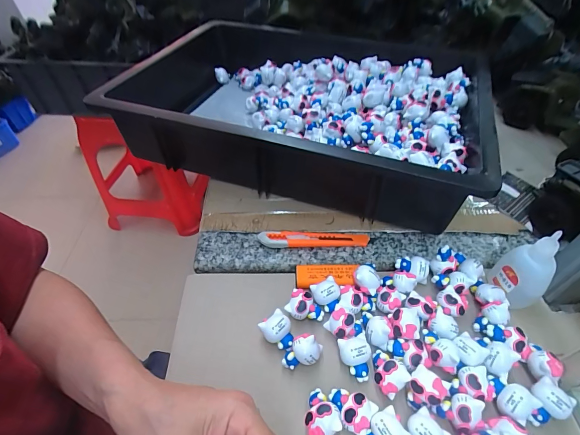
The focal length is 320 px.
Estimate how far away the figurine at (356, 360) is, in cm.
26.8
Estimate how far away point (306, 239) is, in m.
0.35
